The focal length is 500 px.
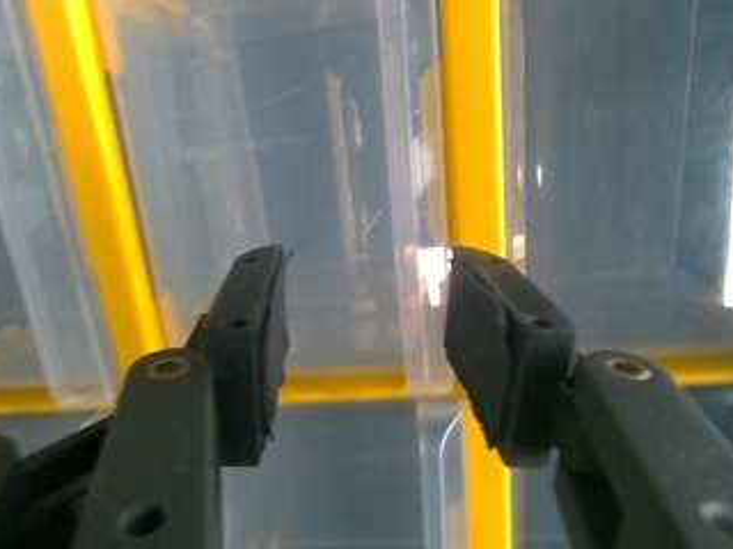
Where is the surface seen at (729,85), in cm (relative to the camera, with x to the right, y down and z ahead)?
(12.4, -6.5, 18.0)

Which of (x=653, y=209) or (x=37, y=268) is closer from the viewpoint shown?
(x=37, y=268)

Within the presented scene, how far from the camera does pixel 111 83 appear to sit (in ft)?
0.402

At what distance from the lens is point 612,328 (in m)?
0.204

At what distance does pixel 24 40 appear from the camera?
0.364 ft

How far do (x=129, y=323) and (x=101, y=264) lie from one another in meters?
0.018

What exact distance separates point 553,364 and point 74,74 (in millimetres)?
122

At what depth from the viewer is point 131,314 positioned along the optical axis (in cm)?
13.2

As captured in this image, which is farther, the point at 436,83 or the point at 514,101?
the point at 514,101

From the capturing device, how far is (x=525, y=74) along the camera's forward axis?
18.4 centimetres

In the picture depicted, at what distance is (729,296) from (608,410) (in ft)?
0.550

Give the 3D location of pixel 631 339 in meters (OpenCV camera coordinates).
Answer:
(0.103, 0.026, 0.203)

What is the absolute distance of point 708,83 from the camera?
0.181 meters

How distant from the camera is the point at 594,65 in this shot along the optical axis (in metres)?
0.181

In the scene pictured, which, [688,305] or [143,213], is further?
[688,305]

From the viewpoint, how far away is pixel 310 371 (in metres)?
0.149

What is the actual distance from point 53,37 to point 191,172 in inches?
2.50

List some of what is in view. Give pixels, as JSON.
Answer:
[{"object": "clear drawer", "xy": [301, 186]}]
